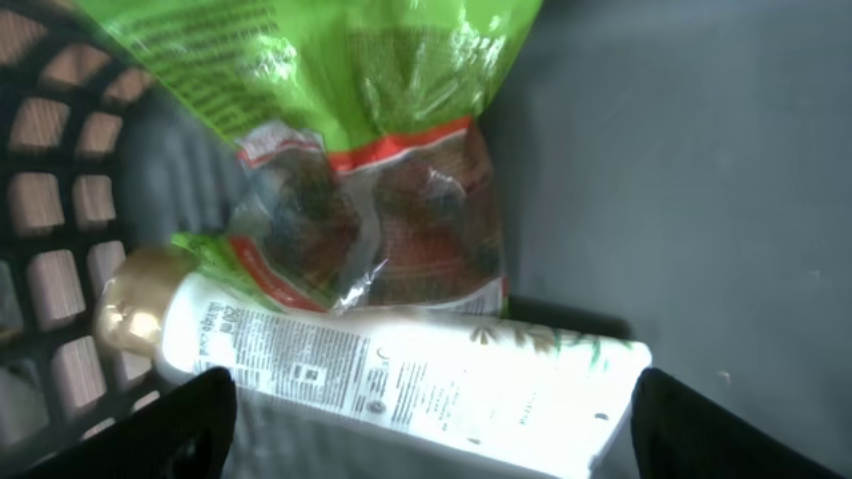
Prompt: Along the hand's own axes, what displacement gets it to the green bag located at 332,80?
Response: 3.0 centimeters to the left, 5.7 centimeters up and 7.9 centimeters forward

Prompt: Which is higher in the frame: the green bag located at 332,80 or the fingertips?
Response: the green bag located at 332,80

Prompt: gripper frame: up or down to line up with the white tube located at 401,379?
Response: down

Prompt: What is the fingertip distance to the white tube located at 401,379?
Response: around 7.6 centimeters

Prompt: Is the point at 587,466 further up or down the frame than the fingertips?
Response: down

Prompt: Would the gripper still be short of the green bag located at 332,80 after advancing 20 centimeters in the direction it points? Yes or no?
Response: no

